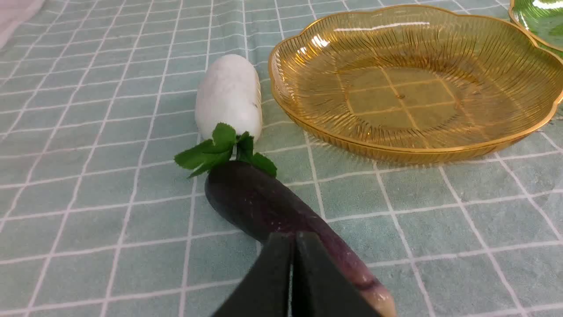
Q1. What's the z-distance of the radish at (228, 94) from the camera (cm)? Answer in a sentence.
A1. The estimated depth of the radish at (228, 94) from the camera is 31.3 cm.

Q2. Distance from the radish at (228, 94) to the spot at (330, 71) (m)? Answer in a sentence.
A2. The vector from the spot at (330, 71) to the radish at (228, 94) has a length of 0.144 m.

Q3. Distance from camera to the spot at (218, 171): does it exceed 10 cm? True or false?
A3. True

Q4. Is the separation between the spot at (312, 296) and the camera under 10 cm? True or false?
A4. True

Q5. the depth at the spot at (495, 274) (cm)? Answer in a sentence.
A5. The spot at (495, 274) sits 23.7 cm from the camera.

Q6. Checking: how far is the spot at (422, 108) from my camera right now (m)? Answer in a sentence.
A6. Seen from the camera, the spot at (422, 108) lies at a depth of 0.363 m.

